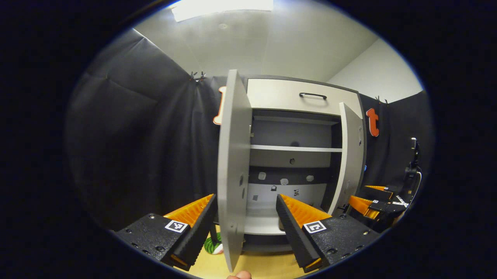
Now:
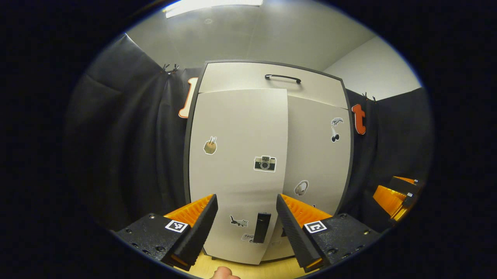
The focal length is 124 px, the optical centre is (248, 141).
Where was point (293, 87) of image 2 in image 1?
[321, 104]
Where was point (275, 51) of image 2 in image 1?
[290, 56]
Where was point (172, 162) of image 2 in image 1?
[207, 165]
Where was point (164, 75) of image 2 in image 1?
[193, 82]
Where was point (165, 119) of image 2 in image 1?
[199, 125]
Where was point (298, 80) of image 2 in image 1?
[324, 96]
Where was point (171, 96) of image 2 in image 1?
[202, 103]
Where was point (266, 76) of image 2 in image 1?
[300, 94]
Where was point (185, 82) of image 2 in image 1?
[215, 90]
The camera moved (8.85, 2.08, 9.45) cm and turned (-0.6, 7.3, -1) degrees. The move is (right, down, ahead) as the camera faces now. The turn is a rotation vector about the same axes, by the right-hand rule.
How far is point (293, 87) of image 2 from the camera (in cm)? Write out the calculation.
In image 1: (321, 104)
Lens distortion: too large to triangulate
Depth ≈ 31.8 cm
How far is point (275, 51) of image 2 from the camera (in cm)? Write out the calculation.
In image 1: (290, 56)
Lens distortion: too large to triangulate
Depth ≈ 124.3 cm
